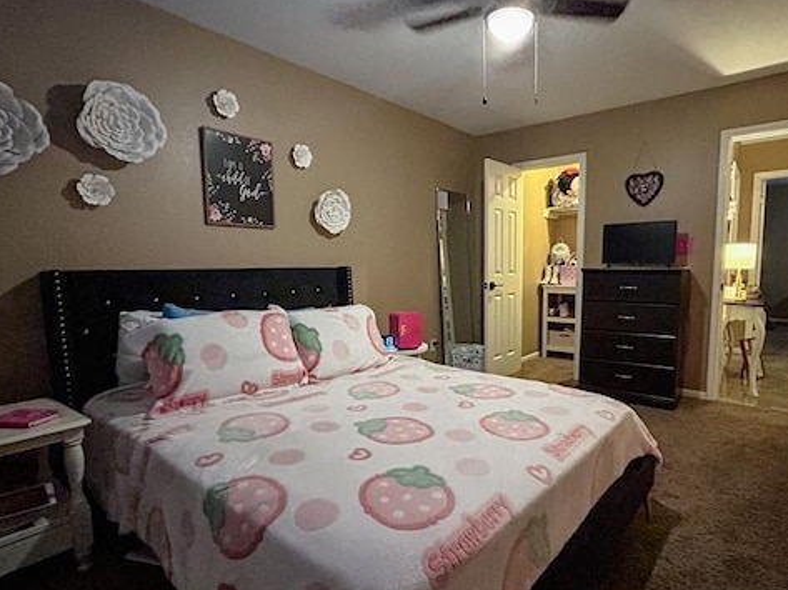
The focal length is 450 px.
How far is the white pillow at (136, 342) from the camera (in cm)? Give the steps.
Opposite edges: (141, 310), (136, 384)
Physical size ≈ 34.1 cm
Apparent size = √((141 - 136)² + (384 - 310)²) = 74 px
Distance = focal length × physical size / apparent size = 450 × 34.1 / 74 = 207.4 cm
